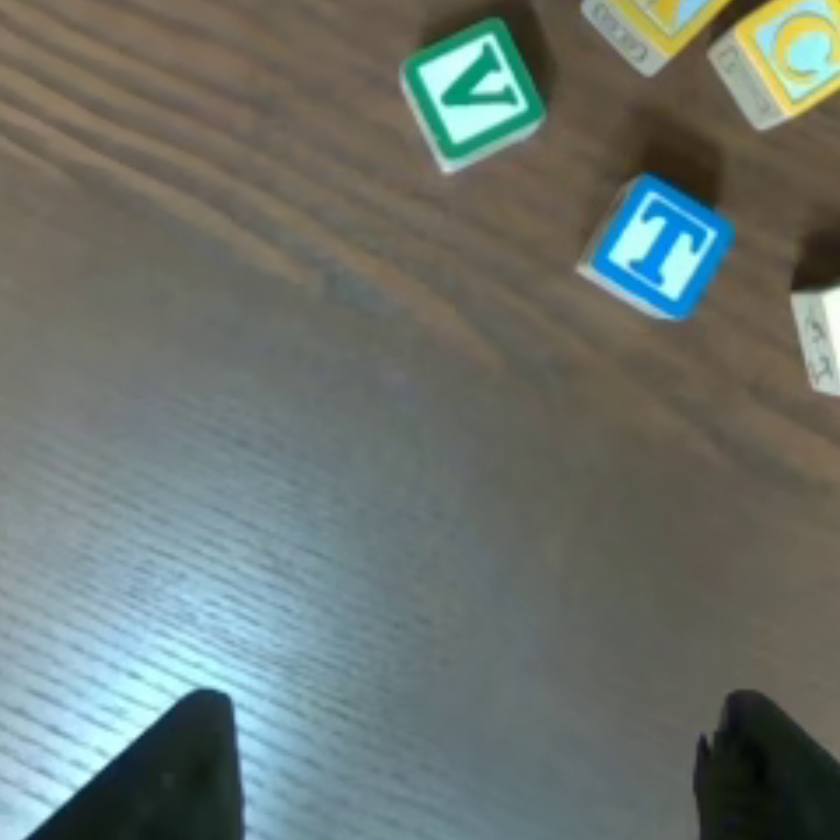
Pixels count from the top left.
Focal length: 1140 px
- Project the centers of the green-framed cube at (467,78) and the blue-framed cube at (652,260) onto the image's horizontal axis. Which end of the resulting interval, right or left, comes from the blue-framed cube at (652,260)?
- Right
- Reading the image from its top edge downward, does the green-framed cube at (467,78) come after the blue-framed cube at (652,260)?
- No
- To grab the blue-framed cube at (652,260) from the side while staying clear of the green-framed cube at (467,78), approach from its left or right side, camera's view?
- Right
